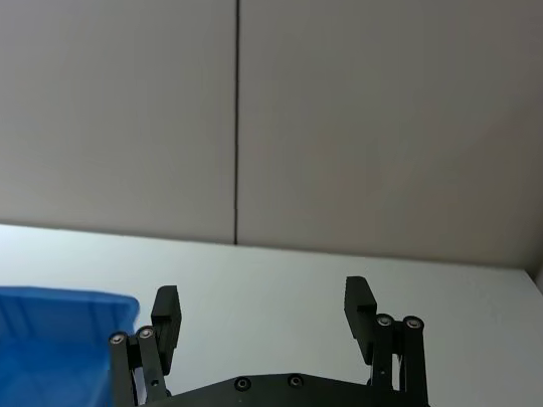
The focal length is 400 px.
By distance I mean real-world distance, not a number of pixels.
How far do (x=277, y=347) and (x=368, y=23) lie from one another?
0.36 m

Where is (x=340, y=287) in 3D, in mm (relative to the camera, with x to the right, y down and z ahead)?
(89, 110, 522)

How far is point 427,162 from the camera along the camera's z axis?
0.49m

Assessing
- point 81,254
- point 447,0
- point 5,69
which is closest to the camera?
point 447,0

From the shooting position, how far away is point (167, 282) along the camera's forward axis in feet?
1.69

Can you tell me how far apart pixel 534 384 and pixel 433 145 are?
27.3cm

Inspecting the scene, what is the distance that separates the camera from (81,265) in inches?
21.01

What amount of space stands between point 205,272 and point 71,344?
0.589ft

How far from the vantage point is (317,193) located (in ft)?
1.74

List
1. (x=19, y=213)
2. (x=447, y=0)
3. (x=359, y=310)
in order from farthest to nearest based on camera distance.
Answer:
(x=19, y=213)
(x=447, y=0)
(x=359, y=310)

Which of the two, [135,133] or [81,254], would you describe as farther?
[81,254]

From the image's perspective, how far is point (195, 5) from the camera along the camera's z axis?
418 millimetres

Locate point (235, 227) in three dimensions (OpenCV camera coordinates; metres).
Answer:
(-0.052, 0.035, 0.573)

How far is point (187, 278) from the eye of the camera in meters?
0.52

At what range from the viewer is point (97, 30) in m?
0.44

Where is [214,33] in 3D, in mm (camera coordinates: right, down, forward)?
(-63, -190, 433)

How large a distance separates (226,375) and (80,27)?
0.42m

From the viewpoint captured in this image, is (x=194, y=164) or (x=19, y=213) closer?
(x=194, y=164)

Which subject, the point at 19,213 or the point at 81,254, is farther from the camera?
the point at 19,213

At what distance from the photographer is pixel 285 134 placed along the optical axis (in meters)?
0.49

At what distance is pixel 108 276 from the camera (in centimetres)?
52.0

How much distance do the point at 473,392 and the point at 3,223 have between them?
26.50 inches

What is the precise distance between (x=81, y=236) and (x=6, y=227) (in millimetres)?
122
